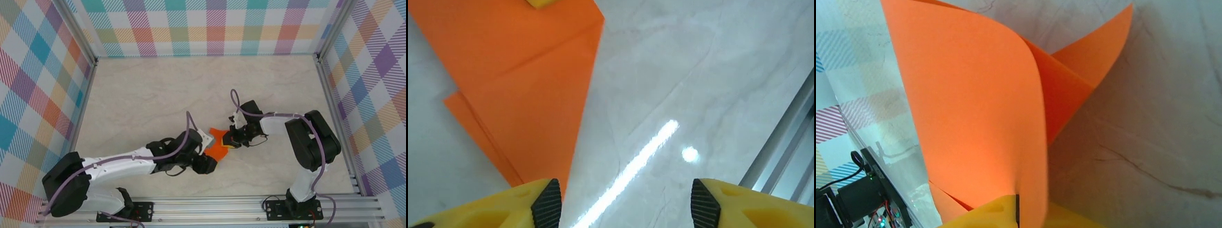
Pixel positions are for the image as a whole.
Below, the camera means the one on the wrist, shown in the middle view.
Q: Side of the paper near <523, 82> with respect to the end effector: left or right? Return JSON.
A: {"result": "left"}
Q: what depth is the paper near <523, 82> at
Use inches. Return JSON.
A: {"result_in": 6.1}
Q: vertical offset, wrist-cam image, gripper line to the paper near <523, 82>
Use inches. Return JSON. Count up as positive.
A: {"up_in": 0.3}
